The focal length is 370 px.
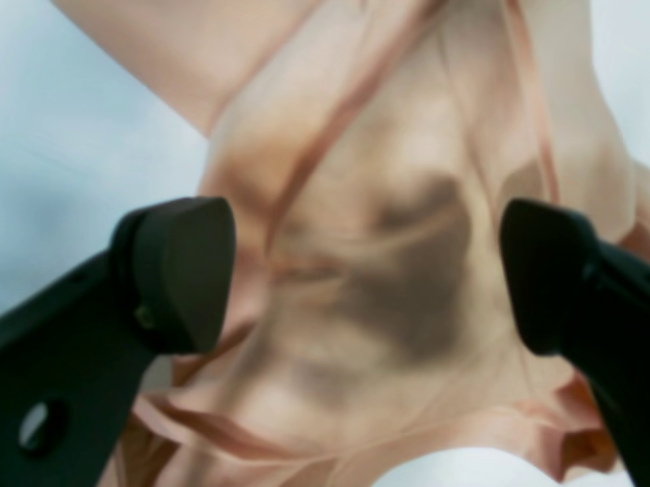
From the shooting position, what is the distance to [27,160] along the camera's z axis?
20.2 centimetres

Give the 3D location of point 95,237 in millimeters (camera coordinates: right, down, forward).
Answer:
(-115, -3, 201)

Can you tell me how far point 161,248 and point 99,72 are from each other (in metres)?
0.177

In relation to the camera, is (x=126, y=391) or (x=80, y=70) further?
(x=80, y=70)

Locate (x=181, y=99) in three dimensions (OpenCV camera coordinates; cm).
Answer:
(-7.1, -7.3, 19.5)

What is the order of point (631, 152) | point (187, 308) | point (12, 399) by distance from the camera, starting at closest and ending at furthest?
point (12, 399) → point (187, 308) → point (631, 152)

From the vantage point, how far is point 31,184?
20.2cm

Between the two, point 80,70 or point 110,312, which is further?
point 80,70

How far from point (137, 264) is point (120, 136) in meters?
0.157

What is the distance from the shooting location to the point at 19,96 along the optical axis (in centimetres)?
20.2

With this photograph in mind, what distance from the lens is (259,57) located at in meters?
0.182

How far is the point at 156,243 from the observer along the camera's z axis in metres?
0.070

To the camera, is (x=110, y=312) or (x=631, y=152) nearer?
(x=110, y=312)

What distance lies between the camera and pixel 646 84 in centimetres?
18.2

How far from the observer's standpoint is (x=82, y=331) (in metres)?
0.064

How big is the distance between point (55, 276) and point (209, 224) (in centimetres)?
15.9

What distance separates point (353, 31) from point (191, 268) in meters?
0.142

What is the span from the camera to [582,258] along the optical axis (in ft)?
0.209

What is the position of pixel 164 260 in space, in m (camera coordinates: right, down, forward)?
(-0.029, 0.003, 0.071)

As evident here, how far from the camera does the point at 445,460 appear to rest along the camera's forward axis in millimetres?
191

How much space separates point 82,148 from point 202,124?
6.2 cm

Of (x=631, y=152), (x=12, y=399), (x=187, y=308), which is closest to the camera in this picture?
(x=12, y=399)

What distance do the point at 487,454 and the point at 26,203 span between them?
27.2cm
